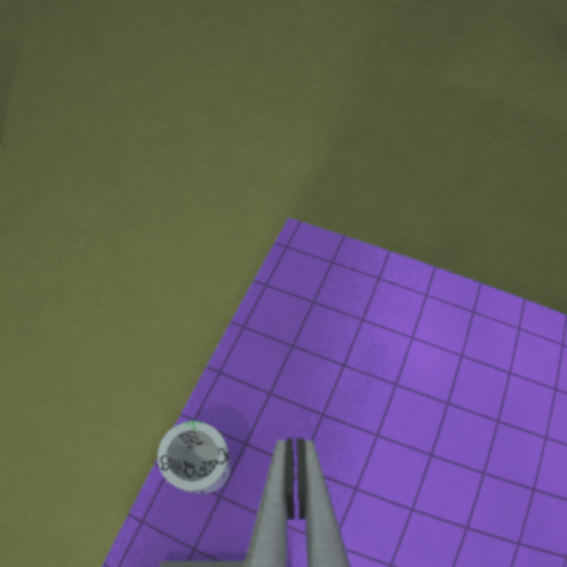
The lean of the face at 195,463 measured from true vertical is 90°.
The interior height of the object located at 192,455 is 2.2cm.
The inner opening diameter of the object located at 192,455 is 2.4cm.
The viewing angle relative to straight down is 32°.
